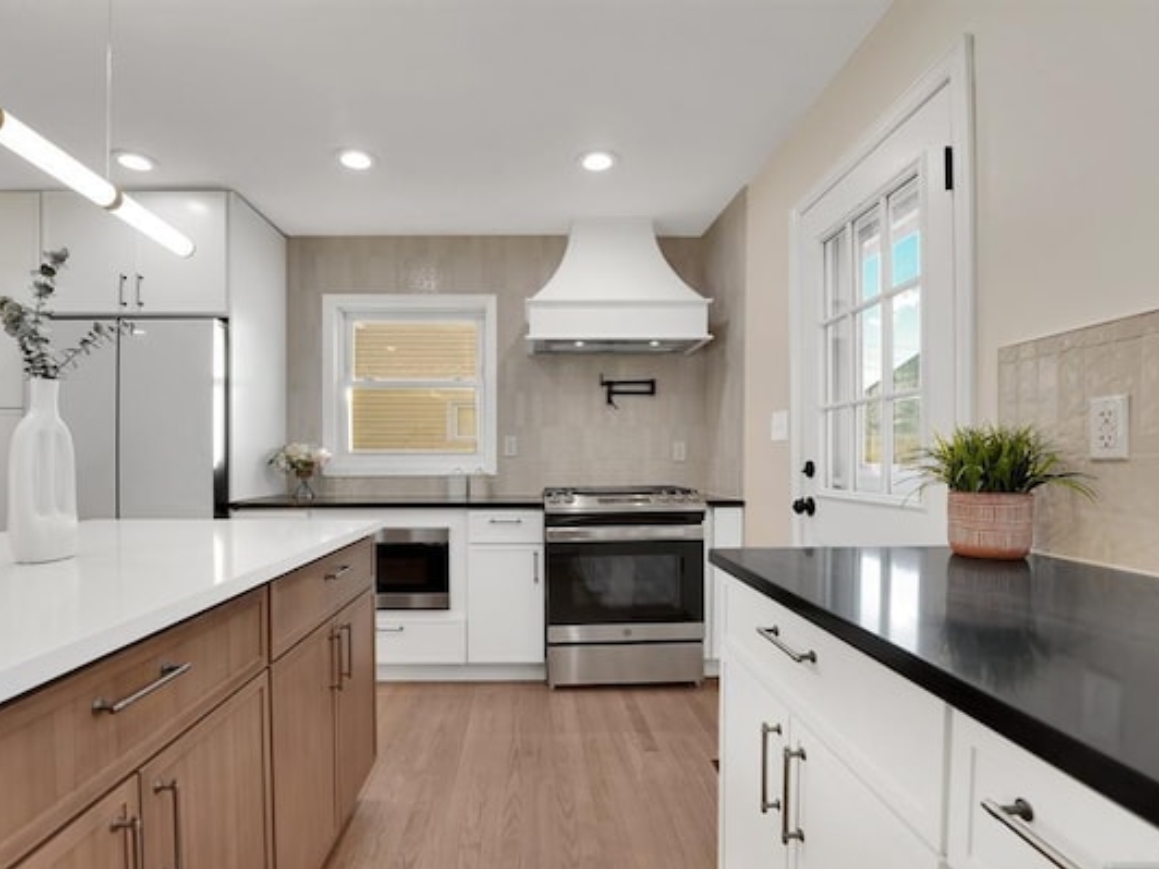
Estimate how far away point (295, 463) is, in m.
3.514
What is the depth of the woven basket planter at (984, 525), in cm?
126.7
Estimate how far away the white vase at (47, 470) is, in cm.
128.4
